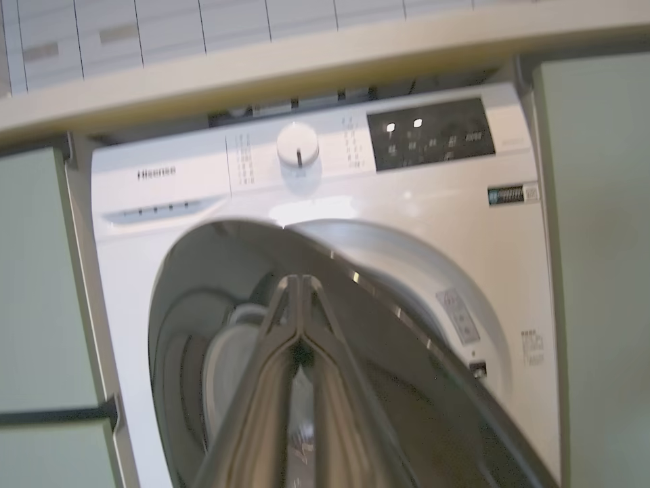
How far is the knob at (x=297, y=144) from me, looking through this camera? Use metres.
0.40 metres

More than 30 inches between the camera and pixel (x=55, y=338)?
no

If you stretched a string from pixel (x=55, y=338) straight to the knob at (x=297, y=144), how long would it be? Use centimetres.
42 centimetres

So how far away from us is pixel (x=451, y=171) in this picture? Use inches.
16 inches

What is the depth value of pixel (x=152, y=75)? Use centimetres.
37 centimetres

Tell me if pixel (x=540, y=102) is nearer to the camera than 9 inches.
no

